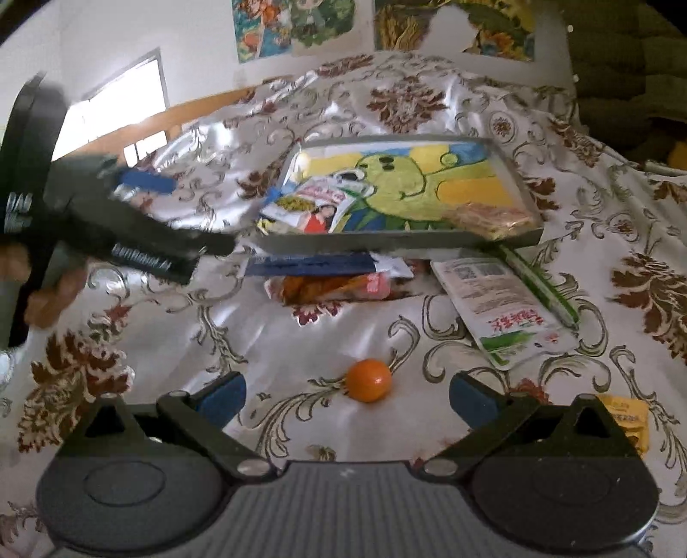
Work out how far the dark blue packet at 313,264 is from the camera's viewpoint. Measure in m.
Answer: 0.324 metres
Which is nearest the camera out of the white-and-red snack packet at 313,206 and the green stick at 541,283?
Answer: the green stick
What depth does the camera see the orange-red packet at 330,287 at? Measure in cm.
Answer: 31.7 centimetres
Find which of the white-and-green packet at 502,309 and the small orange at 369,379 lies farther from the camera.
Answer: the white-and-green packet
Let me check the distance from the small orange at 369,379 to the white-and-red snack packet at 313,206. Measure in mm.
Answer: 270 millimetres
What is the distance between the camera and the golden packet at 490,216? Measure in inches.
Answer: 12.7 inches
